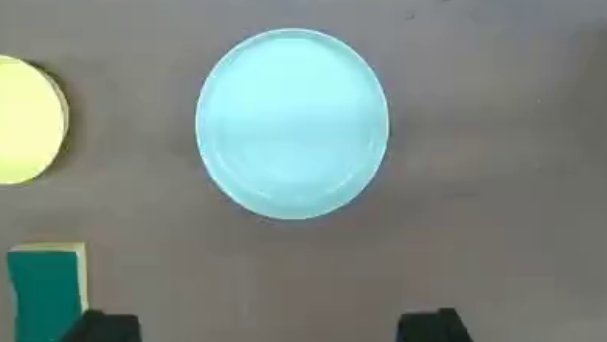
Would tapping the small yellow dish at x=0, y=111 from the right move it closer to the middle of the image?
no
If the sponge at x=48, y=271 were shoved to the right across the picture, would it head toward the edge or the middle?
the middle
